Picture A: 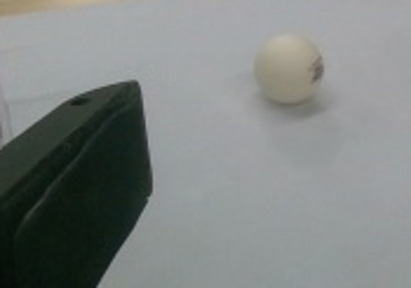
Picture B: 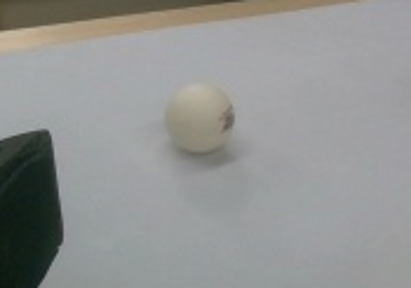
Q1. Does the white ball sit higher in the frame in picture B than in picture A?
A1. No.

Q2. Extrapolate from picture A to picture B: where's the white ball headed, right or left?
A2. Left.

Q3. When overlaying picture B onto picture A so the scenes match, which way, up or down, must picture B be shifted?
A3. Up.

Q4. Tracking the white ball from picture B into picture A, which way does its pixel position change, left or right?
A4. Right.

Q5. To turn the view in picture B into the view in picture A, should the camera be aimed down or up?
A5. Down.

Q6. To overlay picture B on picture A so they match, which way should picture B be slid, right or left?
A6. Right.

